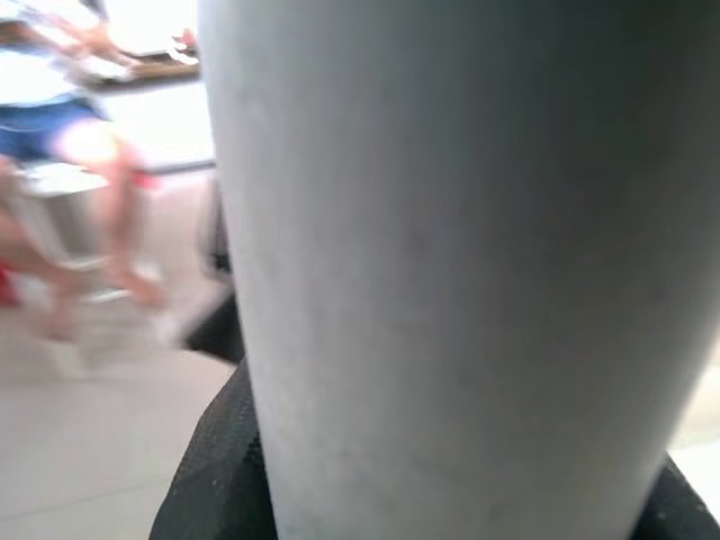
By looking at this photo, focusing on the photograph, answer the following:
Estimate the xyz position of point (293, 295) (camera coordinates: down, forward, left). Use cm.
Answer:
(0.3, 5.6, 0.8)

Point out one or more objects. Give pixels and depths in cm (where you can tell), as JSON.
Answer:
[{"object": "seated person", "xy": [56, 111]}, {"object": "leg", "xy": [451, 271], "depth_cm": 4.8}]

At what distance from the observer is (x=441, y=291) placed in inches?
1.93

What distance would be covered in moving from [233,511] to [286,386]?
17mm

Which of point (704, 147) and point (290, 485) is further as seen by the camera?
point (290, 485)

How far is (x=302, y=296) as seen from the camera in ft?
0.180

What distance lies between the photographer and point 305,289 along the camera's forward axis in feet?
0.179

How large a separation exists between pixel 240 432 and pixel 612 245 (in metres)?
0.054

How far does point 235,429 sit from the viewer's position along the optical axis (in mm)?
66

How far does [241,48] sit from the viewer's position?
4.8cm

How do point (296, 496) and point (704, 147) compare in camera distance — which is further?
point (296, 496)

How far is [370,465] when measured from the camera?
0.198 feet

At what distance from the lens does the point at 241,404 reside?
0.225 ft

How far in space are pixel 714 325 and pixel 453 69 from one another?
4.5cm

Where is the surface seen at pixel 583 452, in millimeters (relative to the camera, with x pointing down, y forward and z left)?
(23, 58, -29)

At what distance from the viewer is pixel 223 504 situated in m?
0.058
